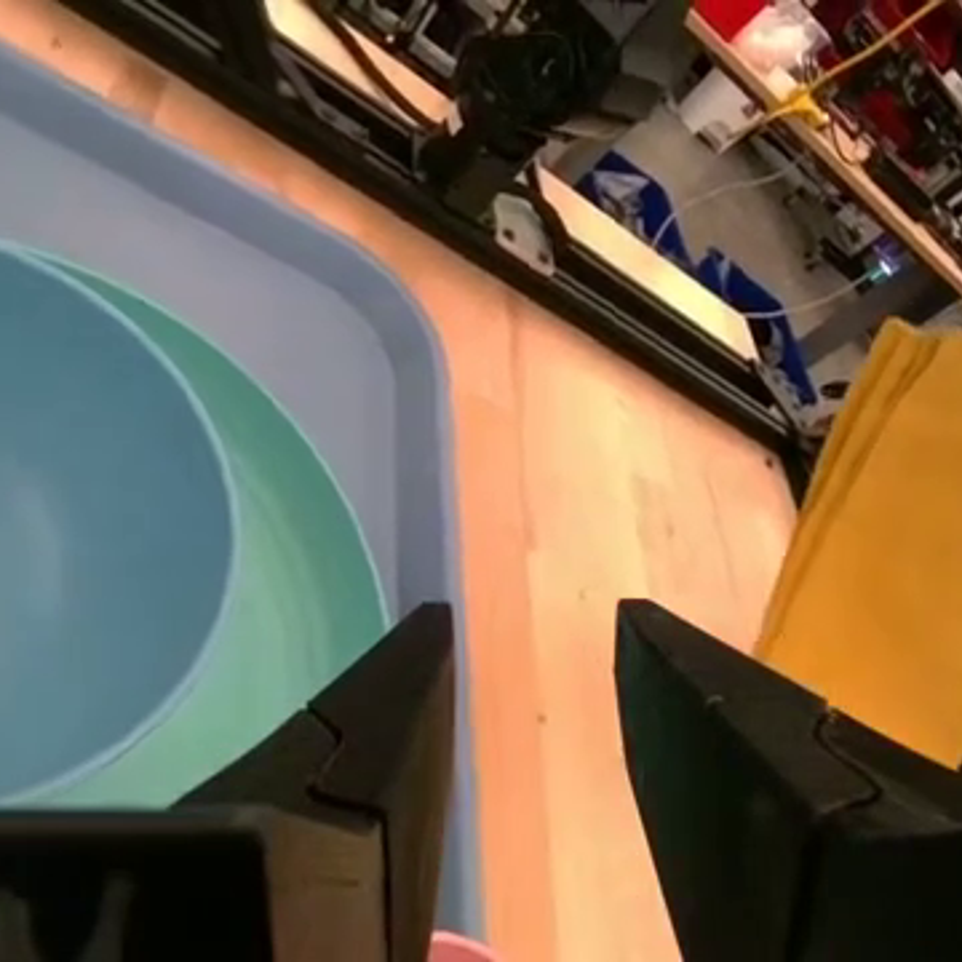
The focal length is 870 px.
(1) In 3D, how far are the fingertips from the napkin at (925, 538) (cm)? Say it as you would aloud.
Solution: thirty-six centimetres
